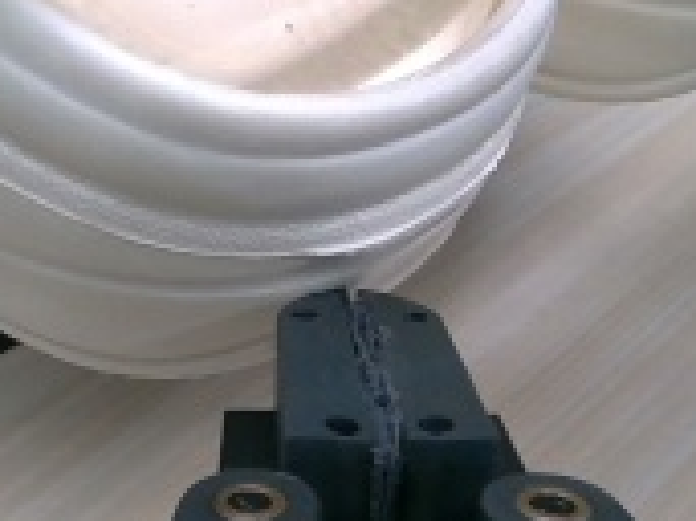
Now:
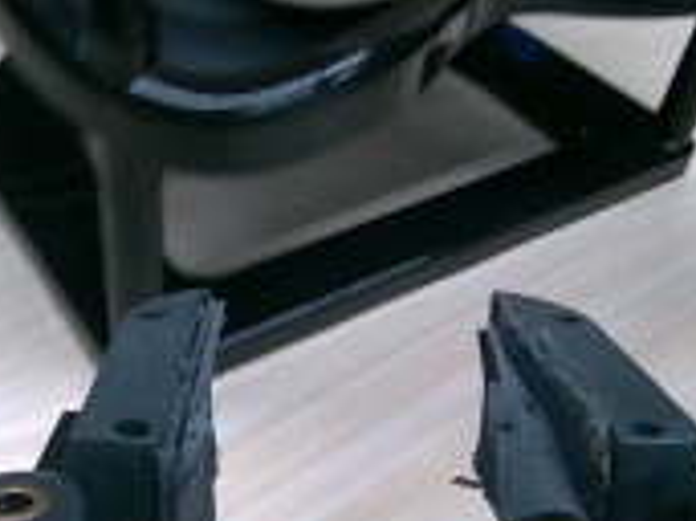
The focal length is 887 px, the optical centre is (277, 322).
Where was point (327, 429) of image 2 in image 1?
[46, 453]
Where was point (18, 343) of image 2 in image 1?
out of view
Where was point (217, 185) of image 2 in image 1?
out of view
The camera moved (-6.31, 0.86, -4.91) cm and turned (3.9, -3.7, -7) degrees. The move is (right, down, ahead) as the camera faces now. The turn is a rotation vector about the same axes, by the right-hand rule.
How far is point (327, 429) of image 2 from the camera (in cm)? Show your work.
Same point in image 1: (46, 453)
Lens distortion: small
With the camera's turn undone = (46, 453) rotated by (-3.9, 3.7, 7) degrees = (86, 487)
Disparity in x = 86 − 327 = -241 px
Pixels from centre = 86 − 277 = -191 px
Depth = (focal length × move right − pixels from centre × move ahead) / disparity = (887 × (-6.31) − (-191) × (-4.91)) / (-241) = (-5596.97 − 937.81) / (-241) = -6534.78 / (-241) = 27.1 cm
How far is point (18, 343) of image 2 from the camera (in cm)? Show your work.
Same point in image 1: out of view, so can't triangulate
Depth by eye ≈ 28.5 cm
